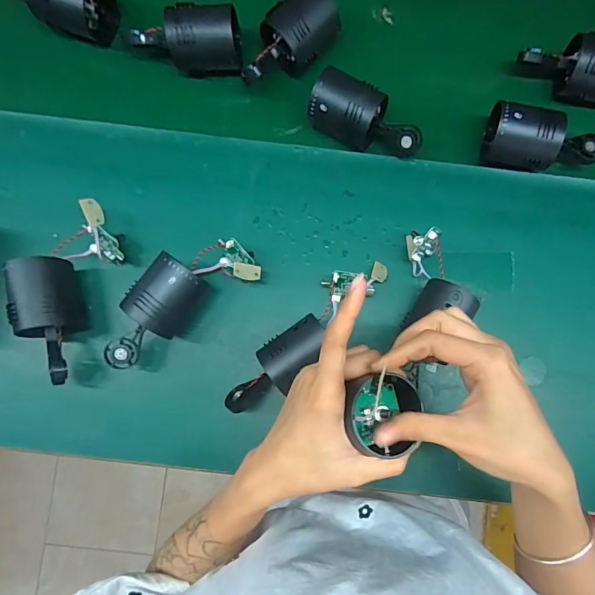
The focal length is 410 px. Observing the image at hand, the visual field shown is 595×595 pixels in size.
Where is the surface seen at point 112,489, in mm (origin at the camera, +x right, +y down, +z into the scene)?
(-504, 531, 1140)

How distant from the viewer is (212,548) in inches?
12.58

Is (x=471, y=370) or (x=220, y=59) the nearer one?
(x=471, y=370)

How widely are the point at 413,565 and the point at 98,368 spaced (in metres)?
0.35

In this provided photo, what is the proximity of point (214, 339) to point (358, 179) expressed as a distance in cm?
22.5

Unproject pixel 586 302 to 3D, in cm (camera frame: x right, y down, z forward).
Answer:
(30.0, 0.4, 39.8)

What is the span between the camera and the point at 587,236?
16.11 inches

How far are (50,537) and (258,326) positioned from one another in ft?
3.73

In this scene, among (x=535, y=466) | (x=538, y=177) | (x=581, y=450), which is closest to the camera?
(x=535, y=466)

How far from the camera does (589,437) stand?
378mm

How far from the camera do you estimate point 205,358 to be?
0.43m

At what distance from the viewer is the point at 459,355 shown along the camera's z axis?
0.23 meters

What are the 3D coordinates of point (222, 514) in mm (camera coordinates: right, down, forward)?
(-57, 167, 307)

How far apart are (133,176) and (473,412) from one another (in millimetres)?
421

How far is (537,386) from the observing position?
0.39 metres

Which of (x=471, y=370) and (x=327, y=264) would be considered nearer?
(x=471, y=370)

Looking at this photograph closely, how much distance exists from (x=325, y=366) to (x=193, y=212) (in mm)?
285

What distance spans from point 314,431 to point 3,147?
47.6 cm

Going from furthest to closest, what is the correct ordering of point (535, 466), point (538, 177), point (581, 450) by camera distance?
point (538, 177) → point (581, 450) → point (535, 466)

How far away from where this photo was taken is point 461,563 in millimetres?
266

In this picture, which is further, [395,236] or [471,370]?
[395,236]

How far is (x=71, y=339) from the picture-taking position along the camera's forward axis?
436mm

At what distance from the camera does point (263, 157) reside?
18.13 inches
